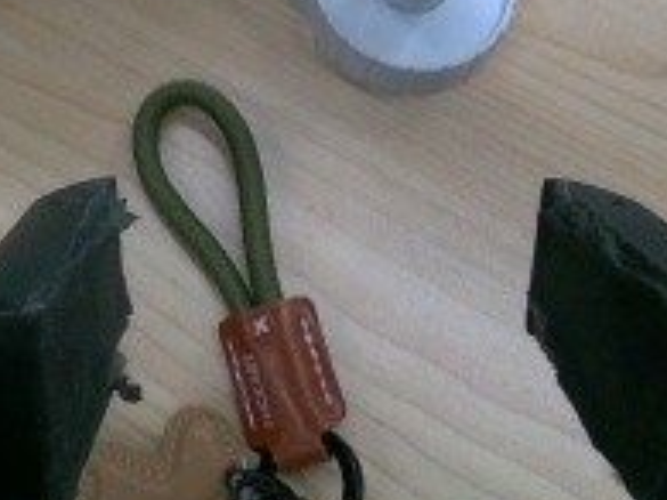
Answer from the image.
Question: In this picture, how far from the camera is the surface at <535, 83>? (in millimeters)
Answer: 220 mm

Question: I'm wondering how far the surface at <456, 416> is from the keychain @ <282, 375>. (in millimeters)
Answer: 48 mm

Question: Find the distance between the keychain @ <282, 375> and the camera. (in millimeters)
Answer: 180 mm

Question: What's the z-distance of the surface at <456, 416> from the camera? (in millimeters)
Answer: 197 mm

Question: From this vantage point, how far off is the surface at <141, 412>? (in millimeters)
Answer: 186 mm

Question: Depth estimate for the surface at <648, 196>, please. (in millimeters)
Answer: 217 mm

